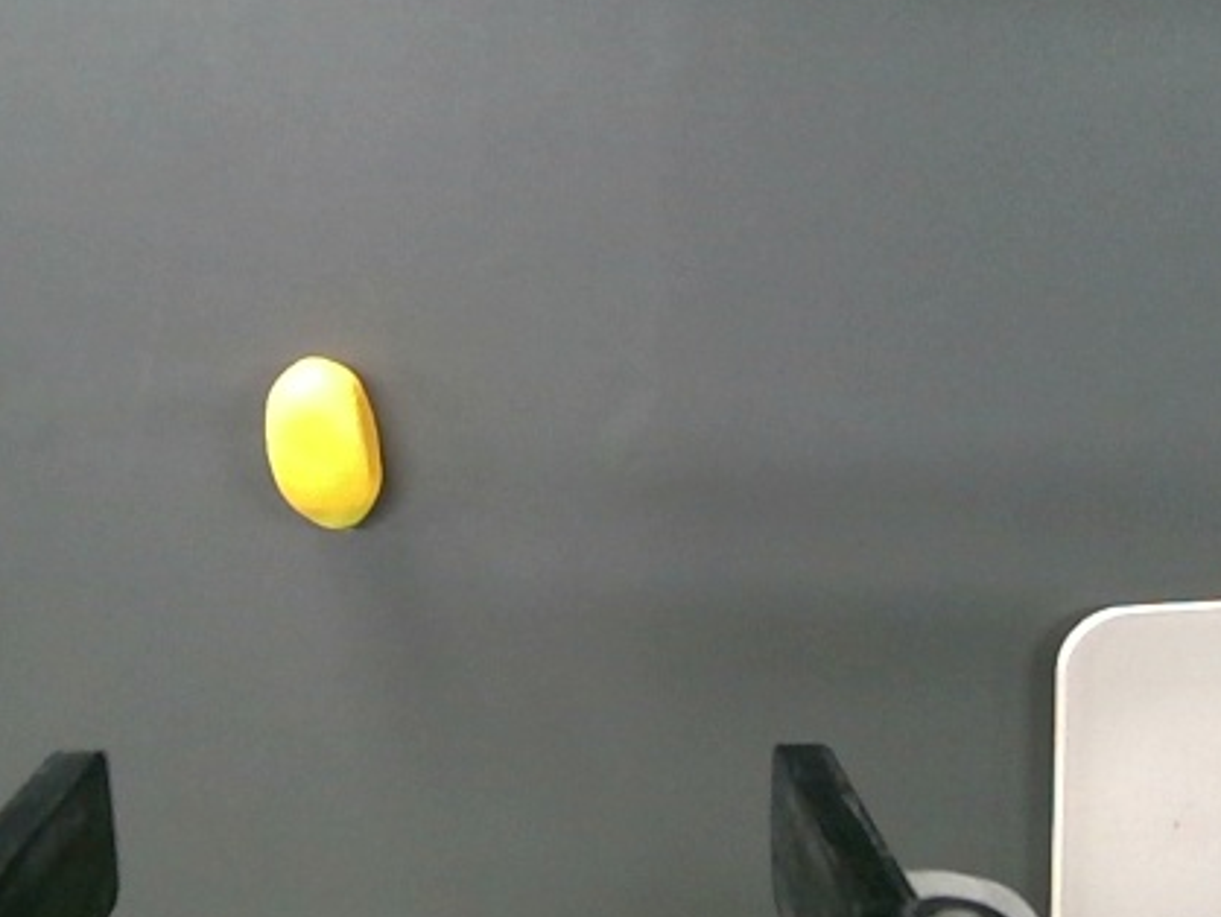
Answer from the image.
Question: Is the lemon lost if only the left half of the frame is kept?
Answer: No

Question: To move the lemon away from the middle of the image, do I slide it right or left?
Answer: Left

